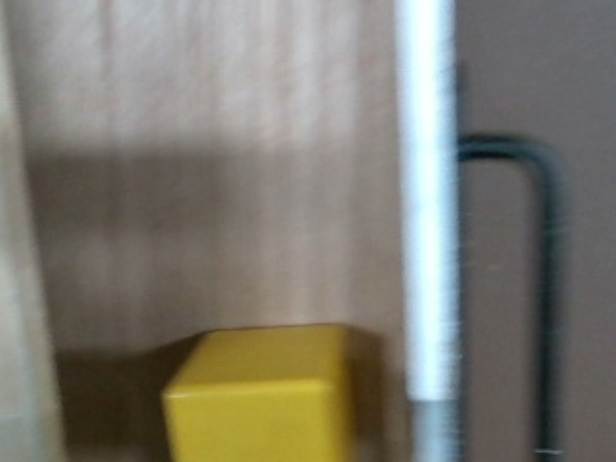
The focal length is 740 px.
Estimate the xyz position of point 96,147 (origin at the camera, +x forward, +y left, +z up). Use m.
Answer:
(0.251, 0.069, 0.028)

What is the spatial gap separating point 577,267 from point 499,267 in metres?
0.040

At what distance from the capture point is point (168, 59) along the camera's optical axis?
241 millimetres

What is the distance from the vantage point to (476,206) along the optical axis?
1.210ft

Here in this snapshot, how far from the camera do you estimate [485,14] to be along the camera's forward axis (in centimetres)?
34.5

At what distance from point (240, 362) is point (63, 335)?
0.243ft

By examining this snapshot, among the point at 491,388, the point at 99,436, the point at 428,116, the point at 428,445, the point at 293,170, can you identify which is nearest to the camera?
the point at 428,116

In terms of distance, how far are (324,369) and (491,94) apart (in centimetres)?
19.1

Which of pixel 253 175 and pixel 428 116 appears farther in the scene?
pixel 253 175

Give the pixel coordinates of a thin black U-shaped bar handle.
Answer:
(548, 350)

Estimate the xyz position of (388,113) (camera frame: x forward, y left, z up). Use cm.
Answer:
(23.2, -2.6, 3.7)

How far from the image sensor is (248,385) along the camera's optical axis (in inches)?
8.63

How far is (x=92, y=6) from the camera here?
9.47 inches

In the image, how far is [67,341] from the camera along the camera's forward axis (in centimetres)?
27.0

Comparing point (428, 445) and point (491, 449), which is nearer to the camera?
point (428, 445)

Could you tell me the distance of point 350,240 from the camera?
0.244 meters

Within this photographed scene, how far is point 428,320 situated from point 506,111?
20.1cm

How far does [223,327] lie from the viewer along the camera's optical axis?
0.851 ft
